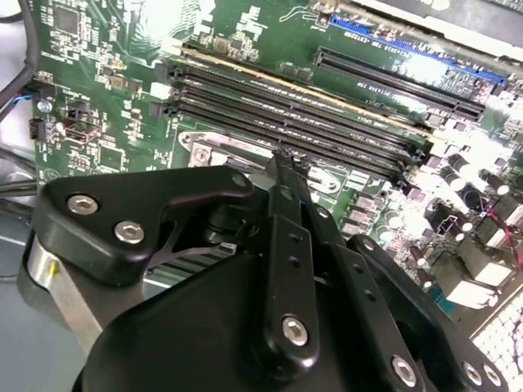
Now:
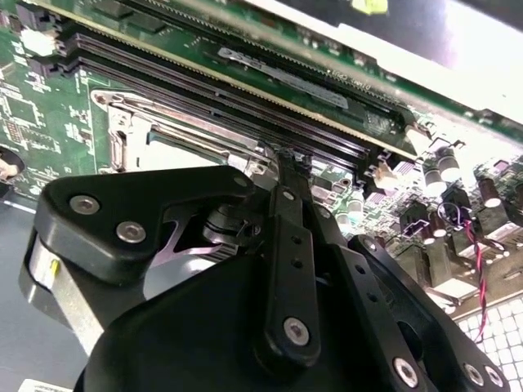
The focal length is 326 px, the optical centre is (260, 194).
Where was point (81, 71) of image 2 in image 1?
[176, 117]
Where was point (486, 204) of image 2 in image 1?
[499, 192]
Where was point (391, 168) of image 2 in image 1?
[424, 164]
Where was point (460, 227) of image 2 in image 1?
[484, 213]
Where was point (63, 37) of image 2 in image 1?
[179, 86]
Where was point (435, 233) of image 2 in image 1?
[464, 228]
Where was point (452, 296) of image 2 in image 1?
[491, 284]
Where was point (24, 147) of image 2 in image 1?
hidden
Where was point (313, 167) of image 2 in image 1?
[356, 183]
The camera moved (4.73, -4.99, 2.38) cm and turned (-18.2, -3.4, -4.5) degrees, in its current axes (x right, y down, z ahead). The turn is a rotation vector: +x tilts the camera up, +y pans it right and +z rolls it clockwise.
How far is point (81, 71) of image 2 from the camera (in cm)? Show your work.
In image 1: (176, 117)
Lens distortion: small
With the camera's turn undone = (176, 117) rotated by (18.2, 3.4, 4.5) degrees = (198, -10)
Parallax in x = 198 − 81 = 117 px
Pixels from centre = 198 − 260 = -62 px
Depth = (focal length × move right − pixels from centre × move ahead) ÷ parallax = (326 × 4.73 − (-62) × 2.38) ÷ 117 = (1541.98 − (-147.56)) ÷ 117 = 1689.54 ÷ 117 = 14.4 cm
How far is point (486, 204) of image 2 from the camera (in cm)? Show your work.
In image 1: (499, 192)
Lens distortion: small
With the camera's turn undone = (499, 192) rotated by (18.2, 3.4, 4.5) degrees = (546, 104)
Parallax in y = 104 − 204 = -100 px
Pixels from centre = 104 − 194 = -90 px
Depth = (focal length × move down − pixels from centre × move ahead) ÷ parallax = (326 × (-4.99) − (-90) × 2.38) ÷ (-100) = (-1626.74 − (-214.2)) ÷ (-100) = -1412.54 ÷ (-100) = 14.1 cm
